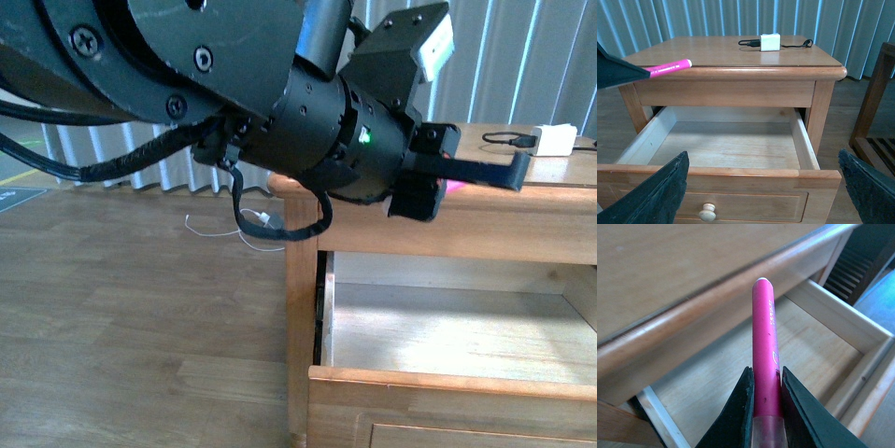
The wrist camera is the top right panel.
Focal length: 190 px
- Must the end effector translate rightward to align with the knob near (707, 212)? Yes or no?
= no
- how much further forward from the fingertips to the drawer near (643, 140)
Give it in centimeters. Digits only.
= 23.4
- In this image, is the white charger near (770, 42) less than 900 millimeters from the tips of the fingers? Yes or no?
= yes
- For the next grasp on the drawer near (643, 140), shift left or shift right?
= left
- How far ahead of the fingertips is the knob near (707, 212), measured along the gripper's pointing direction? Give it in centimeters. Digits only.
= 8.6
